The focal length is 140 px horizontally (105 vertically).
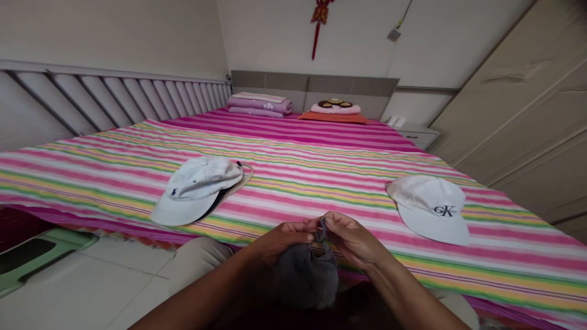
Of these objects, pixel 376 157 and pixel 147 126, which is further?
pixel 147 126

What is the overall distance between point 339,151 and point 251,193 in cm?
60.0

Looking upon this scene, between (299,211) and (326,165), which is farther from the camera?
(326,165)

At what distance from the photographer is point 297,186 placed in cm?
53.6

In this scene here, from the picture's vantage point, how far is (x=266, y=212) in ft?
1.368

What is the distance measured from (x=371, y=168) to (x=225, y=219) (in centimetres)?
65.1

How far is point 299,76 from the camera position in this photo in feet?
5.700

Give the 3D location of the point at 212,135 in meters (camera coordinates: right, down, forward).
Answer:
(-0.502, -0.273, 0.966)

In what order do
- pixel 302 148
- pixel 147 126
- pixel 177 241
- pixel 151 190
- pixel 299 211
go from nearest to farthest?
1. pixel 299 211
2. pixel 151 190
3. pixel 177 241
4. pixel 302 148
5. pixel 147 126

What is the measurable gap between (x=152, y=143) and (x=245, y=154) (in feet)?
1.697

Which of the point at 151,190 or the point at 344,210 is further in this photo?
the point at 151,190

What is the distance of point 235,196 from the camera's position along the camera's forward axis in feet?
1.537

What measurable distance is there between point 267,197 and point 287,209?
89 millimetres

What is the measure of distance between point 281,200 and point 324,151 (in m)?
0.504

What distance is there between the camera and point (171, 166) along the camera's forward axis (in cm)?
59.7

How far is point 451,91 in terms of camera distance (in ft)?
5.250

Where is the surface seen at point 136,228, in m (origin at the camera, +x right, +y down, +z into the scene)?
(-0.548, 0.301, 0.525)

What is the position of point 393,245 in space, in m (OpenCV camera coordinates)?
(0.273, 0.268, 0.368)

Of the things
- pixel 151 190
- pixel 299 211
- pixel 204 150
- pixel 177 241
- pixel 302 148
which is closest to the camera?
pixel 299 211

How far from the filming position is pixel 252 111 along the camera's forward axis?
1633 millimetres

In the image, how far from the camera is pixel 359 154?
0.818 meters

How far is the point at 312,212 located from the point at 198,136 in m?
0.945

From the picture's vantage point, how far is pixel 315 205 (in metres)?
0.455
